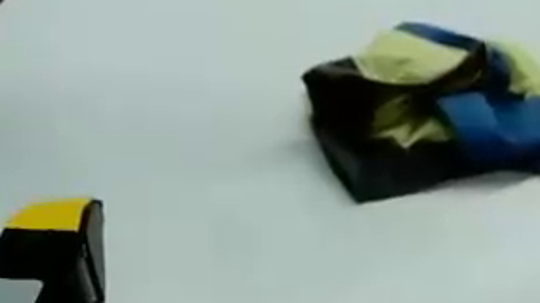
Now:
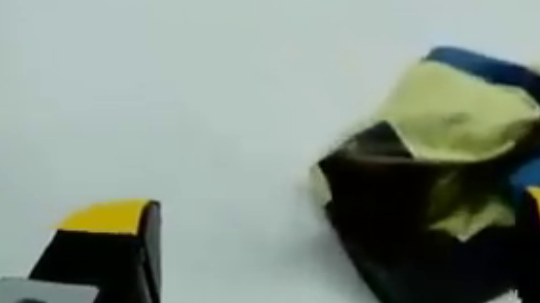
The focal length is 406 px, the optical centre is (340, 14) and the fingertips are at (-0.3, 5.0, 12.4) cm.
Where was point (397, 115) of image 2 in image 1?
[361, 55]
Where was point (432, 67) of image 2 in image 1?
[398, 33]
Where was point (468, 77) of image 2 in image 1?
[422, 39]
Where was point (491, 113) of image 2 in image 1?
[431, 60]
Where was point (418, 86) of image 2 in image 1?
[383, 42]
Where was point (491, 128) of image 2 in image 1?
[429, 69]
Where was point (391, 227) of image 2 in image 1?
[350, 128]
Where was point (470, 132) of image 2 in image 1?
[411, 70]
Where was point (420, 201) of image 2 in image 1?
[371, 110]
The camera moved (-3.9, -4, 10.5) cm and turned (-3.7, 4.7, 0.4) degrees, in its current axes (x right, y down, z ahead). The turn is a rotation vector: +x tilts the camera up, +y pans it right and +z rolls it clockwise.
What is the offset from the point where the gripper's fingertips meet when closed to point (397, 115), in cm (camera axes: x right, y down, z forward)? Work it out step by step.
In image 1: (361, 55)
Lens distortion: small
Corrected for the turn = (361, 55) rotated by (3.7, -4.7, -0.4) degrees = (328, 29)
Shift in y = 29 − 115 = -86 px
Pixels from centre = 29 − 14 = 15 px
Depth = (focal length × move down − pixels from centre × move ahead) / shift = (406 × (-4) − 15 × 10.5) / (-86) = (-1624 − 157.5) / (-86) = -1781.5 / (-86) = 20.7 cm
Right of the camera ≈ 3.0 cm
Down from the camera ≈ 5.3 cm
From the fingertips = (right, down, depth) − fingertips = (3.0, 5.3, 20.7) − (-0.3, 5.0, 12.4) = (3.3, 0.3, 8.3) cm
Would the fingertips close on that exact spot? no
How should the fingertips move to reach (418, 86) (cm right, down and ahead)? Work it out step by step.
In image 1: (383, 42)
Lens distortion: small
Corrected for the turn = (383, 42) rotated by (3.7, -4.7, -0.4) degrees = (350, 15)
Shift in y = 15 − 86 = -71 px
Pixels from centre = 15 − 14 = 1 px
Depth = (focal length × move down − pixels from centre × move ahead) / shift = (406 × (-4) − 1 × 10.5) / (-71) = (-1624 − 10.5) / (-71) = -1634.5 / (-71) = 23.0 cm
Right of the camera = (x − centre x) × depth / focal length = (418 − 340) × 23.0 / 406 = 4.4 cm
Down from the camera = (y − centre y) × depth / focal length = (86 − 14) × 23.0 / 406 = 4.1 cm
From the fingertips = (right, down, depth) − fingertips = (4.4, 4.1, 23.0) − (-0.3, 5.0, 12.4) = (4.7, -0.9, 10.6) cm
Would the fingertips close on that exact spot? no
